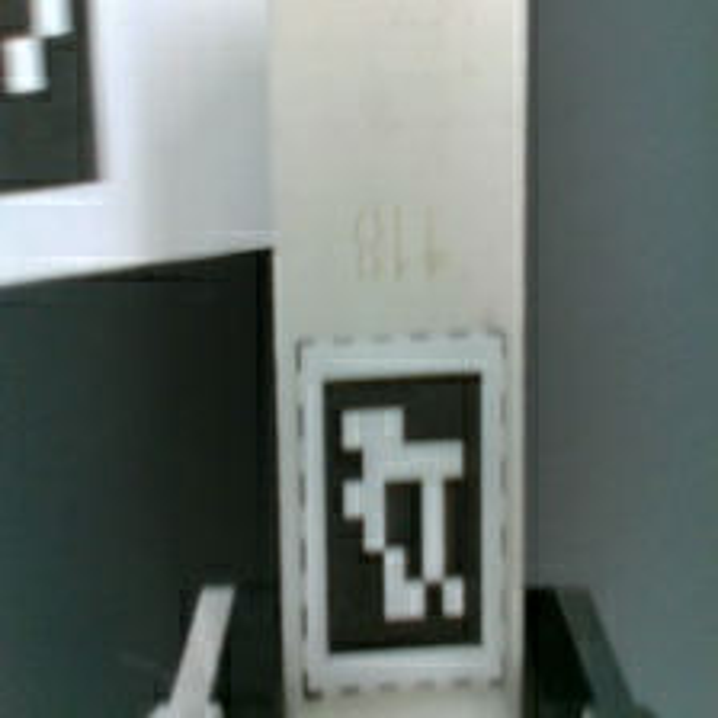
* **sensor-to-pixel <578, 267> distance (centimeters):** 13.5
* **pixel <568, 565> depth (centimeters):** 14.3
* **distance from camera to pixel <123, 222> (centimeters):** 12.5
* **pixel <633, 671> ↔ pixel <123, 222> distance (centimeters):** 15.6
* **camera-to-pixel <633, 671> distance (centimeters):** 14.8
